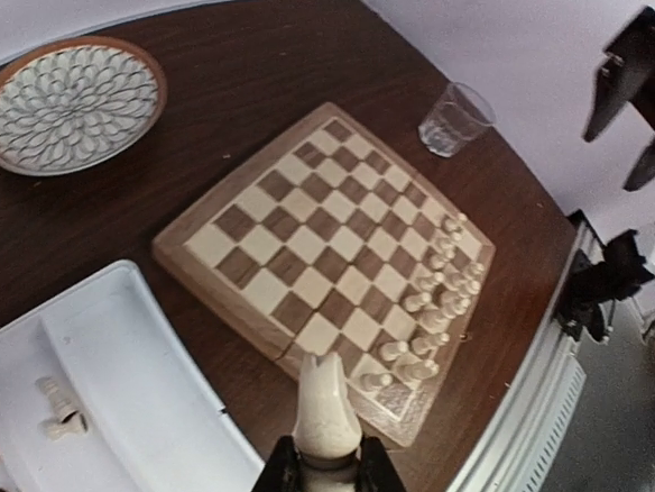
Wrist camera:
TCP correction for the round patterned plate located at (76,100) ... 27.4 cm to the left and 10.8 cm up
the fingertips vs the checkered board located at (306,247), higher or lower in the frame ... lower
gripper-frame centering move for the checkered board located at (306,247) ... 2.1 cm to the left and 4.7 cm down
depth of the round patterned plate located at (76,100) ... 32.6 cm
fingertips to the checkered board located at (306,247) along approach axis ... 25.6 cm
